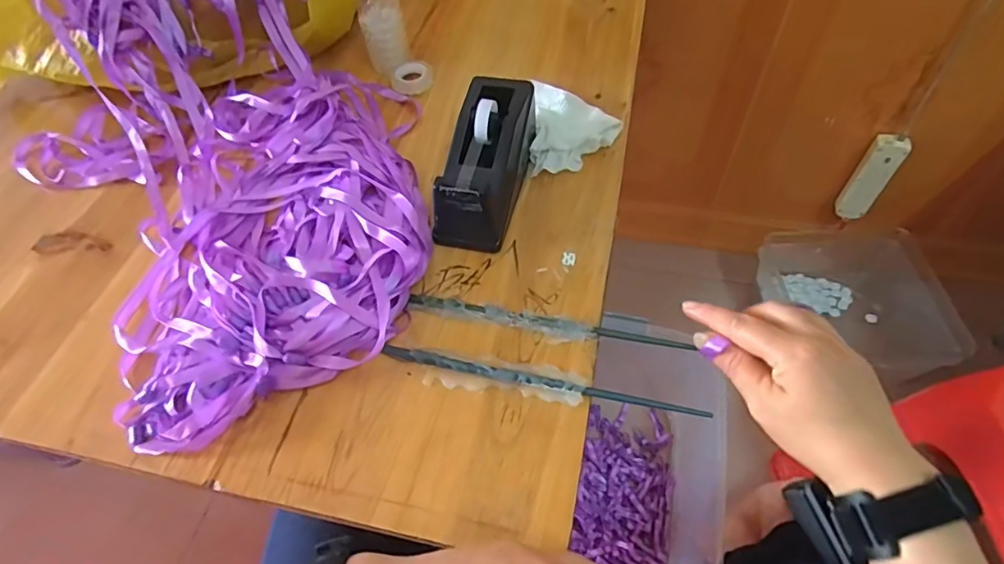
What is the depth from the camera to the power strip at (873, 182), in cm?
105.2
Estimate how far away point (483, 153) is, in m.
0.431
